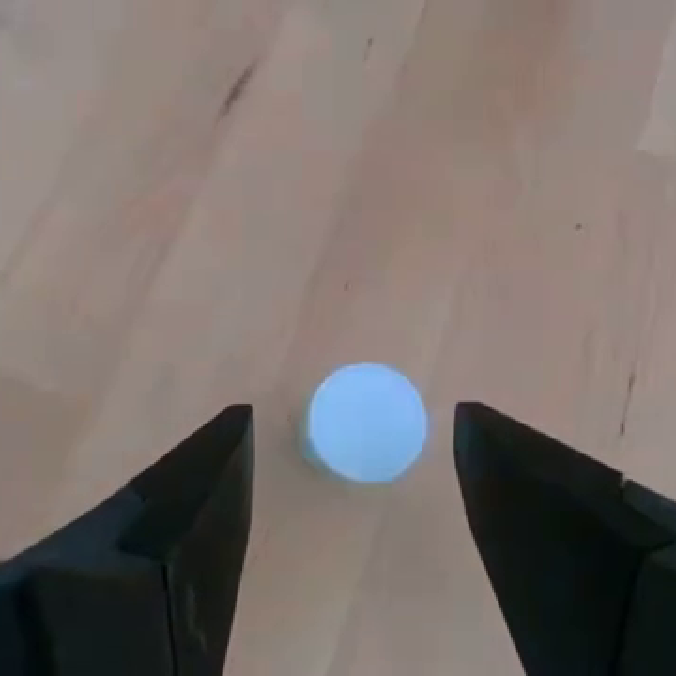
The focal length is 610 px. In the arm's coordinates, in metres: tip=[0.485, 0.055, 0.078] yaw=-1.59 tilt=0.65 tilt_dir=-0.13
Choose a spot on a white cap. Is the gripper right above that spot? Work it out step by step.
White cap: at (367, 415)
Where the gripper would land: (342, 451)
Offset right in the picture ≈ 0.006 m
Offset up in the picture ≈ 0.008 m
Picture right, in the arm's axes = (cos(yaw), sin(yaw)) = (cos(-1.59), sin(-1.59)) = (-0.019, -1.000)
Picture up, in the arm's axes = (-sin(yaw), cos(yaw)) = (1.000, -0.019)
Move = offset right * picture right + offset up * picture up = 0.006 * (-0.019, -1.000) + 0.008 * (1.000, -0.019) = (0.008, -0.006) m
New position = tip + move = (0.485, 0.055) + (0.008, -0.006) = (0.493, 0.049) m
Distance to move = sqrt(0.008^2 + (-0.006)^2) = 0.010 m
Lined up (within 0.02 m)? 0.010 < 0.02, so yes
